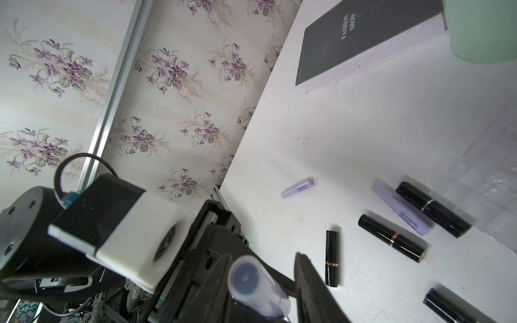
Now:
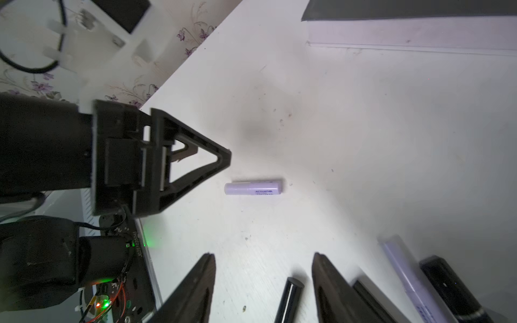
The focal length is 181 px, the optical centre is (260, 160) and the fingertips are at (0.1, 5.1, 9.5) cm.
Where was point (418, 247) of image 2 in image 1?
[395, 182]
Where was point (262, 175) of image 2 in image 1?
[301, 179]
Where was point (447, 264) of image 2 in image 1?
[408, 183]
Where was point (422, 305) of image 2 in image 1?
[399, 212]
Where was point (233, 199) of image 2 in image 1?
[288, 199]
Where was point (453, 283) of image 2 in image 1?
[412, 192]
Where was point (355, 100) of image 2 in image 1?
[340, 113]
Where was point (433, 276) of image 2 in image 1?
[402, 194]
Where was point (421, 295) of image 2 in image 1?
[398, 207]
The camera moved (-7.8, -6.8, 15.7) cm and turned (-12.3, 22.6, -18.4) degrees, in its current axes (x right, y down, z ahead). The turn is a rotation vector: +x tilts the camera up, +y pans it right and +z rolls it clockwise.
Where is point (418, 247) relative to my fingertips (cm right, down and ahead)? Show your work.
In image 1: (395, 182)
Lens distortion: small
Without the rotation = (395, 182) rotated by (12.3, -22.6, 18.4) degrees = (300, 166)
Disparity in x = 300 - 418 = -118 px
Pixels from centre = 300 - 260 = 40 px
Depth = (focal length * move right - pixels from centre * move ahead) / disparity = (181 * (-7.8) - 40 * 15.7) / (-118) = (-1411.8 - 628) / (-118) = -2039.8 / (-118) = 17.3 cm
Right of the camera: about 15.1 cm
Down from the camera: about 7.8 cm
From the fingertips = (right, down, depth) - fingertips = (15.1, 7.8, 17.3) - (0.1, 5.1, 9.5) = (15.0, 2.7, 7.8) cm
Would the fingertips close on that exact spot? no
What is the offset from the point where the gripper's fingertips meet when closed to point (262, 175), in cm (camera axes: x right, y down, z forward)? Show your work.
In image 1: (301, 179)
Lens distortion: small
Without the rotation = (301, 179) rotated by (12.3, -22.6, 18.4) degrees = (228, 141)
Disparity in x = 228 - 262 = -34 px
Pixels from centre = 228 - 260 = -32 px
Depth = (focal length * move right - pixels from centre * move ahead) / disparity = (181 * (-7.8) - (-32) * 15.7) / (-34) = (-1411.8 - (-502.4)) / (-34) = -909.4 / (-34) = 26.7 cm
Right of the camera: about 0.4 cm
Down from the camera: about 2.1 cm
From the fingertips = (right, down, depth) - fingertips = (0.4, 2.1, 26.7) - (0.1, 5.1, 9.5) = (0.3, -3.0, 17.2) cm
Would the fingertips close on that exact spot? no
